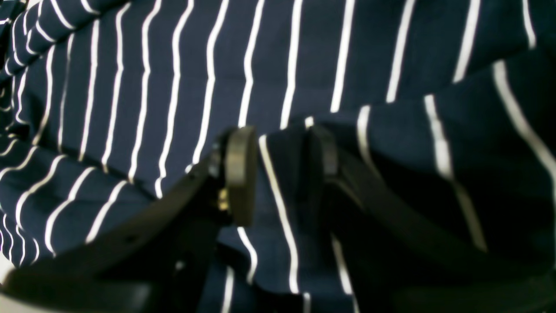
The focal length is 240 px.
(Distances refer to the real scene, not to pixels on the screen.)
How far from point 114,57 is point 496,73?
0.221 m

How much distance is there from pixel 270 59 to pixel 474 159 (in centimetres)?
10.7

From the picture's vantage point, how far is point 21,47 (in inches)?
7.54

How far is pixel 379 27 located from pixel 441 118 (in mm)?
52

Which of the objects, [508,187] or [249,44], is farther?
[249,44]

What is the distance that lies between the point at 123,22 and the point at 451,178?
21.7cm

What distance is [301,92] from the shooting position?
0.129 m

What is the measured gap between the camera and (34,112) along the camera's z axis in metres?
0.196

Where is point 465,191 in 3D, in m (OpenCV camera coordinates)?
(0.079, 0.015, 0.100)

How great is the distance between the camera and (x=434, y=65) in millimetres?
109

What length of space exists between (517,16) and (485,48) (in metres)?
0.016

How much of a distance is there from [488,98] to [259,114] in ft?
0.339

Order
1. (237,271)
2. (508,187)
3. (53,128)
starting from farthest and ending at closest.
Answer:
(53,128) > (237,271) > (508,187)

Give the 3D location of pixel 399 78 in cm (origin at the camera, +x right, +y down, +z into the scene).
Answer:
(5.9, -3.8, 11.5)

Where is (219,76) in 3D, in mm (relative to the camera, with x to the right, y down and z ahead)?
(-36, -49, 143)

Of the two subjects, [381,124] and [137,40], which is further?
[137,40]

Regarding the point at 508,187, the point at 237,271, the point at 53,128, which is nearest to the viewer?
the point at 508,187

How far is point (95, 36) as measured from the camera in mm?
173

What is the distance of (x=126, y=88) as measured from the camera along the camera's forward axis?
166 millimetres

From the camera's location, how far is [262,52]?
0.437 ft

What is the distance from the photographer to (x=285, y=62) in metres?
0.130

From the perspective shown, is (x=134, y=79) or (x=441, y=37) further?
(x=134, y=79)

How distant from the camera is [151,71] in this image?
6.25 inches
